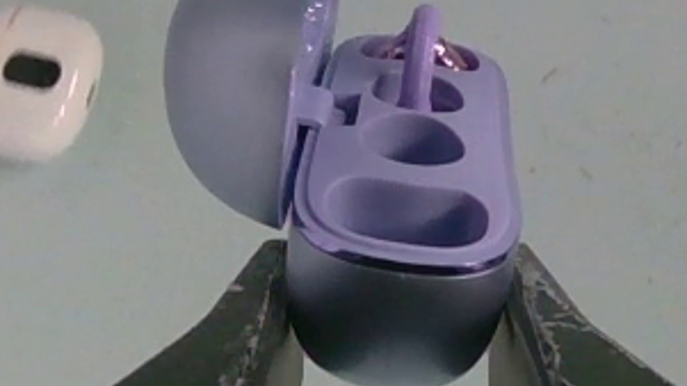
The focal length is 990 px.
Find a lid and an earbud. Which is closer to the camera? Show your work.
Lid: pixel (252, 26), depth: about 11.3 cm
Earbud: pixel (30, 62), depth: about 32.6 cm
Compare the depths: 11.3 < 32.6
Answer: lid
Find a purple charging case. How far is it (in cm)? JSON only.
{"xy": [359, 163], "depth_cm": 12.0}
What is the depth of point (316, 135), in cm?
12.3
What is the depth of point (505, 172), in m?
0.123
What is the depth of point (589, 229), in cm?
33.0
